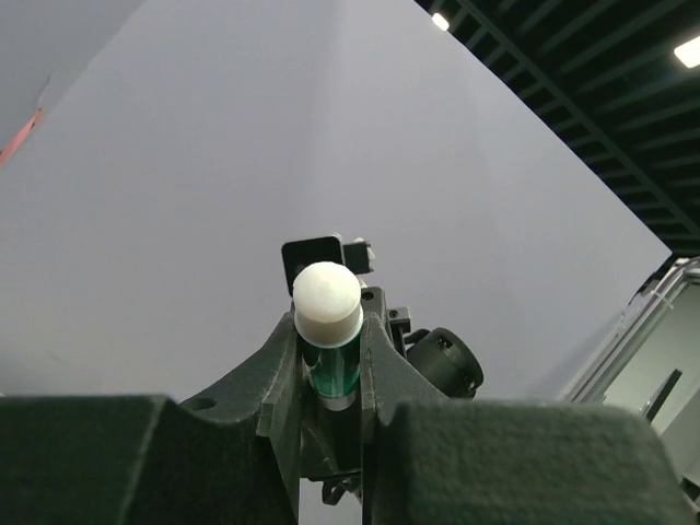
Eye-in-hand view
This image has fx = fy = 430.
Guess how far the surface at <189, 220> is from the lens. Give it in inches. 29 inches
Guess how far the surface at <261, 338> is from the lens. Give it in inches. 30 inches
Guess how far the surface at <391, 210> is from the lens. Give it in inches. 30 inches
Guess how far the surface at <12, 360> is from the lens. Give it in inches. 29 inches
